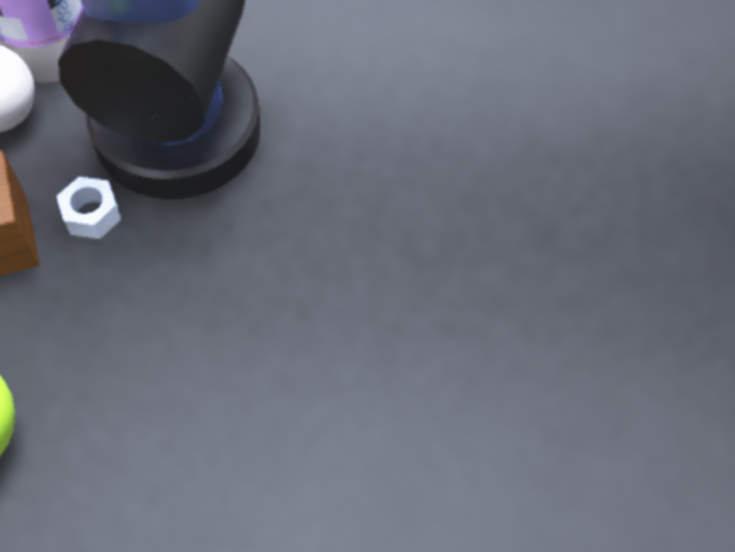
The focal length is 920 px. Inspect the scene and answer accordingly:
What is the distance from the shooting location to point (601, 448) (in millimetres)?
620

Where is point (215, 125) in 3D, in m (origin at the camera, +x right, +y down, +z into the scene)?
(-0.115, -0.113, 0.696)

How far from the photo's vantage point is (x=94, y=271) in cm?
67.0

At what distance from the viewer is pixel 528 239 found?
0.699 m

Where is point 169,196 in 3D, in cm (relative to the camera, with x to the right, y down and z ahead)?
(-15.0, -6.0, 69.6)

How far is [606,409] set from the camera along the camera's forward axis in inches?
24.98

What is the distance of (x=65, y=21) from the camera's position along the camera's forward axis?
0.715 metres

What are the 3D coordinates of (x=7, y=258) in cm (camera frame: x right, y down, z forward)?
(-25.6, -1.3, 64.9)

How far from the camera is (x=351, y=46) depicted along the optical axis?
2.576 ft

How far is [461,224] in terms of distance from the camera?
27.69 inches

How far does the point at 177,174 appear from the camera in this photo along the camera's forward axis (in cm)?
67.5

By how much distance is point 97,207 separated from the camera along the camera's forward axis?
0.697 metres
